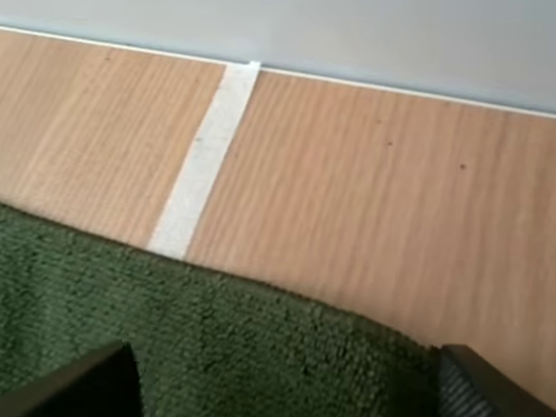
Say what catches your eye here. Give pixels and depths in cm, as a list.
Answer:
- towel (275, 398): 13.2 cm

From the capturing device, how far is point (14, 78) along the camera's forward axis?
0.661 feet

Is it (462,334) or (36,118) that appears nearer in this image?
(462,334)

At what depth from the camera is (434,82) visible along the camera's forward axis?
0.142 m

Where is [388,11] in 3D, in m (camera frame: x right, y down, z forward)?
(0.026, -0.046, 0.123)

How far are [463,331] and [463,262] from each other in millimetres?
17

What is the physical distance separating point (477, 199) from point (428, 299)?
0.095 feet

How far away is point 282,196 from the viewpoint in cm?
15.2

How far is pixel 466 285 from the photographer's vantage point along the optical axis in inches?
5.00

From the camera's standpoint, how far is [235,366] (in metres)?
0.138

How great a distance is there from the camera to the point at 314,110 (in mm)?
158

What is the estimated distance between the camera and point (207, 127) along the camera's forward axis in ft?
0.551

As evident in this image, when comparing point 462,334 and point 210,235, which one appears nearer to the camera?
point 462,334

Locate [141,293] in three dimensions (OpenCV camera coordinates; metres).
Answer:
(-0.037, 0.024, 0.154)

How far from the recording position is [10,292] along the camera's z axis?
0.552ft

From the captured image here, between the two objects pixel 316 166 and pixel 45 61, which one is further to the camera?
pixel 45 61

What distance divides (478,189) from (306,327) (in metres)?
0.057

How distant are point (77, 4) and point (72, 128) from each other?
0.038 m
